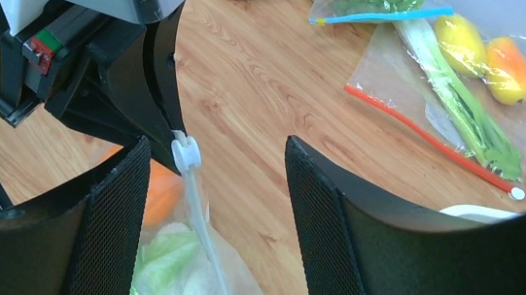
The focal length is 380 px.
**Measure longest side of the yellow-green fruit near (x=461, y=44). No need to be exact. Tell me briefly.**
It measures roughly 11 cm.

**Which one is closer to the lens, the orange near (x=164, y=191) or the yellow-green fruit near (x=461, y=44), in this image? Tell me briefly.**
The nearer one is the orange.

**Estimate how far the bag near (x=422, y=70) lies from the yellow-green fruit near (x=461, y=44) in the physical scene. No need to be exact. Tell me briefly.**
Around 7 cm, point to point.

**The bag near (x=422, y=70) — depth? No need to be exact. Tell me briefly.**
About 58 cm.

